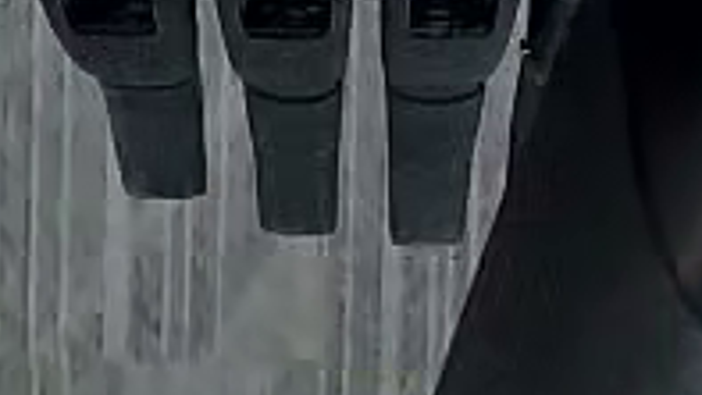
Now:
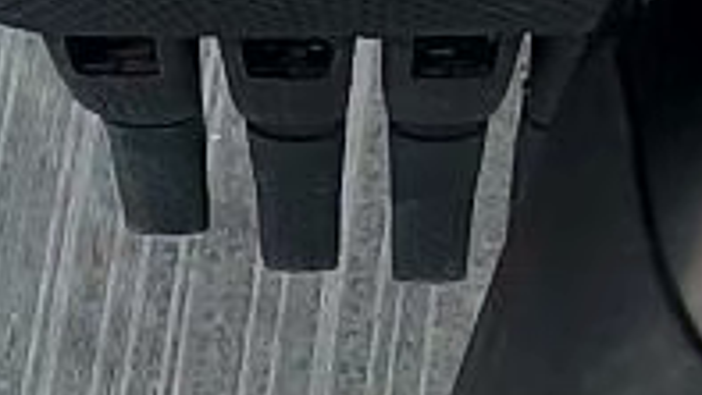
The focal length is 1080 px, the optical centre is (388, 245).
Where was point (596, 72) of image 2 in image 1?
on the gripper
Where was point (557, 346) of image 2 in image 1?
on the gripper
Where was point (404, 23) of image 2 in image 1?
on the gripper
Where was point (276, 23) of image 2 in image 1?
on the gripper
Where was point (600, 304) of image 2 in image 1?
on the gripper
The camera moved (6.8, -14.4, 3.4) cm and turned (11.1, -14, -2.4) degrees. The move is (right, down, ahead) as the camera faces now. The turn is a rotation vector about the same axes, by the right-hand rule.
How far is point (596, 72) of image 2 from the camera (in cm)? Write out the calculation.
In image 1: it moves with the camera, so can't triangulate
Estimated depth ≈ 6.3 cm
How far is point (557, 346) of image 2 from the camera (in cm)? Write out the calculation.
In image 1: it moves with the camera, so can't triangulate
Estimated depth ≈ 6.5 cm
